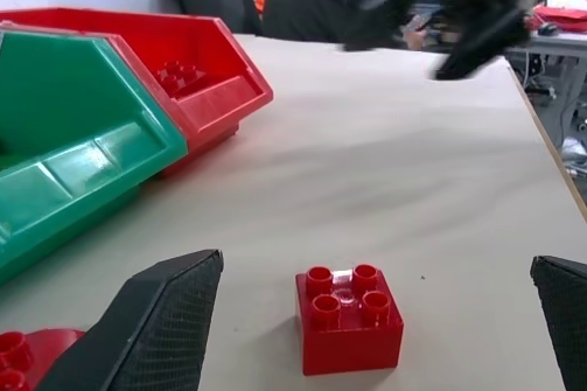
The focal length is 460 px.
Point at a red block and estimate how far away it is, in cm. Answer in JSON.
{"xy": [348, 311], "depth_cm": 15.4}
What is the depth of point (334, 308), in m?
0.152
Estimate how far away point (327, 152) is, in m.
0.327
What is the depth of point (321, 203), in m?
0.257
